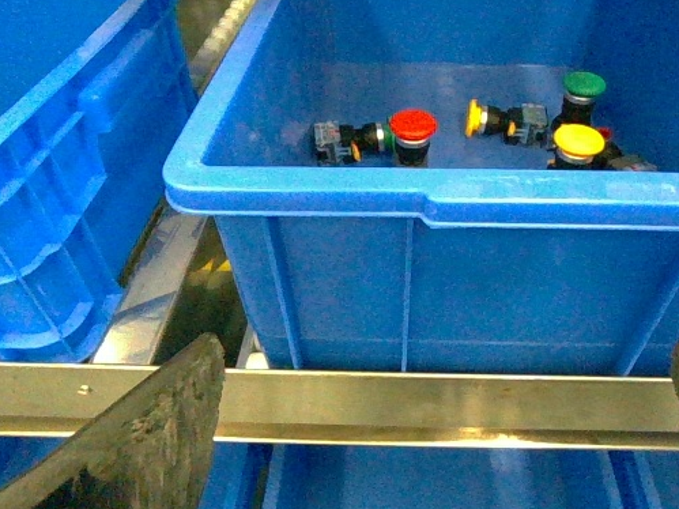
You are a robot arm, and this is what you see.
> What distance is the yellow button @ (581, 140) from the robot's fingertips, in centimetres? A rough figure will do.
Looks like 40 centimetres.
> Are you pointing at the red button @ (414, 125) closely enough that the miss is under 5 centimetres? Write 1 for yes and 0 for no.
0
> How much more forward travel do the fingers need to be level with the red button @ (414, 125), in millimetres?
The red button @ (414, 125) is 376 millimetres ahead.
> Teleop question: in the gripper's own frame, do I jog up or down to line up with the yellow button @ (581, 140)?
It's down in the gripper's frame.
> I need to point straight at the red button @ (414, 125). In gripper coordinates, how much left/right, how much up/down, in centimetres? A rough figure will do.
It's 1 centimetre right and 9 centimetres down in the gripper's frame.
